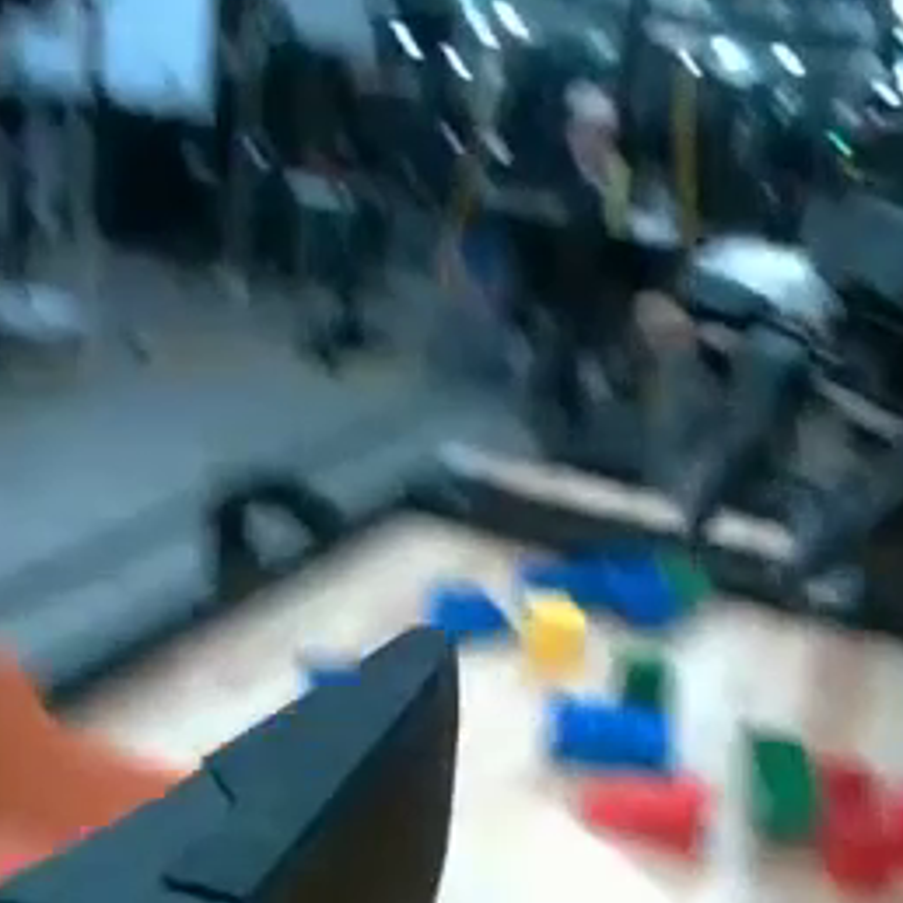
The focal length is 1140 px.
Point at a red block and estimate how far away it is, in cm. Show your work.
Location: (649, 810)
Edge pixels: (586, 817), (705, 817)
Size in the image = 705 - 586 = 119 px
True size ≈ 5.6 cm
Depth = focal length · true size / size in the image = 1140 · 5.6 / 119 = 53.6 cm
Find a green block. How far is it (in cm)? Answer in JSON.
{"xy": [782, 775], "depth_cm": 55.2}
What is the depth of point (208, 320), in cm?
540.0
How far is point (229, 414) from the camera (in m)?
4.101
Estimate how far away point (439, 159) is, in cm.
476.4
